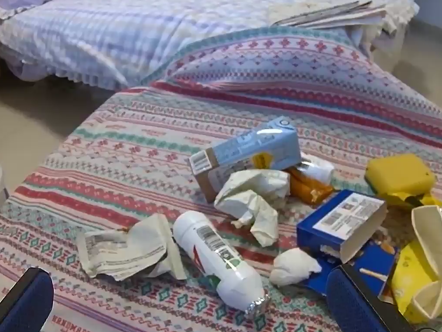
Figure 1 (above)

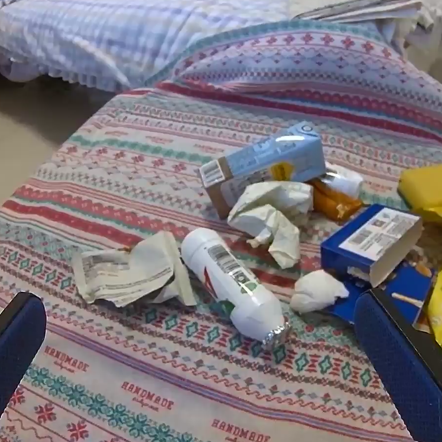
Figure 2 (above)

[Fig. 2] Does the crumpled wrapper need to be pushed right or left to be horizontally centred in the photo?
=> right
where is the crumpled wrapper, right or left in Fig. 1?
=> left
